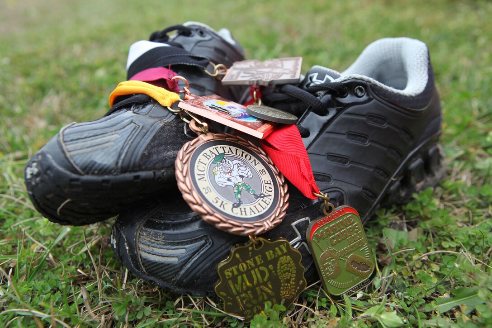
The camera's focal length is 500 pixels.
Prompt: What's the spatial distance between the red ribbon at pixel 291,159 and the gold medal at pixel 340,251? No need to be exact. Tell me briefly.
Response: Looks like 0.06 m.

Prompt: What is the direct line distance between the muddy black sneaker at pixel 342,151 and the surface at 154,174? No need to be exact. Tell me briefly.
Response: They're about 0.12 m apart.

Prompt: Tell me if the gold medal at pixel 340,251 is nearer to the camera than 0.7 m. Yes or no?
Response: yes

